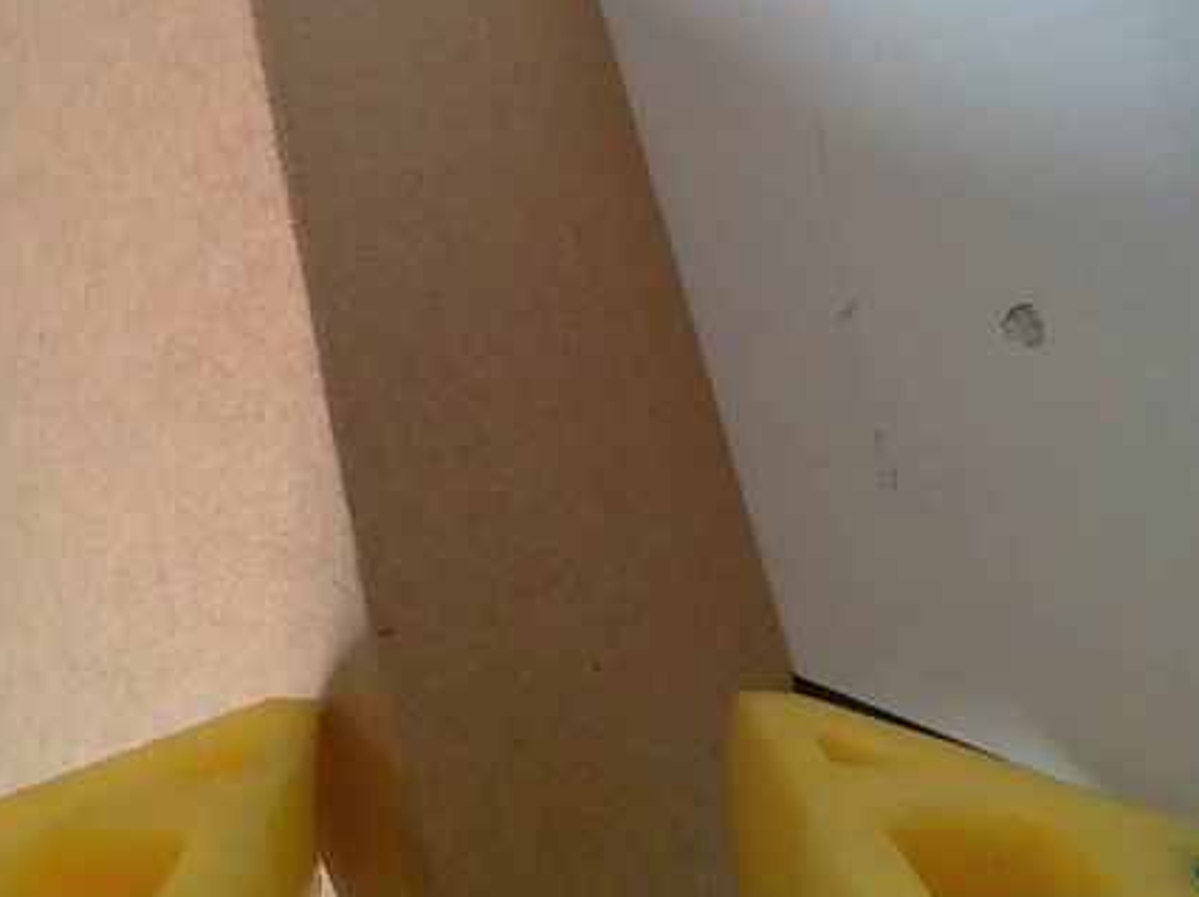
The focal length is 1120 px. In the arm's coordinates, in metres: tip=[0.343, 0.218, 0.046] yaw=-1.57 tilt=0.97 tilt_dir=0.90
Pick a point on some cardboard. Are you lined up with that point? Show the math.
Cardboard: pixel (303, 387)
Going straight down, the gripper lands at: (537, 755)
Error right in the picture ~ -0.010 m
Error up in the picture ~ 0.031 m
Picture right, in the arm's axes = (cos(yaw), sin(yaw)) = (cos(-1.57), sin(-1.57)) = (0.001, -1.000)
Picture up, in the arm's axes = (-sin(yaw), cos(yaw)) = (1.000, 0.001)
Move = error right * picture right + error up * picture up = -0.010 * (0.001, -1.000) + 0.031 * (1.000, 0.001) = (0.031, 0.010) m
Target = tip + move = (0.343, 0.218) + (0.031, 0.010) = (0.374, 0.228) m
Distance to move = sqrt(0.031**2 + 0.010**2) = 0.033 m
Lined up (within 0.02 m)? 0.033 >= 0.02, so no
